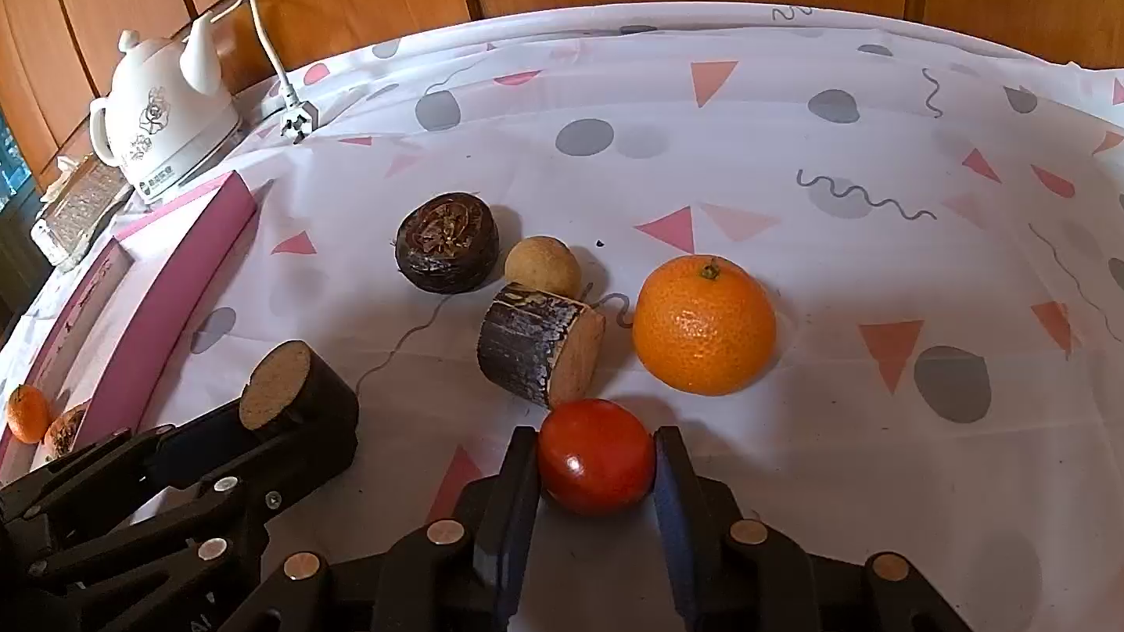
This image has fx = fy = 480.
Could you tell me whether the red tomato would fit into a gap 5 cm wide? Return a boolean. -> True
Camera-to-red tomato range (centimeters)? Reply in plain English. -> I'd estimate 10 cm.
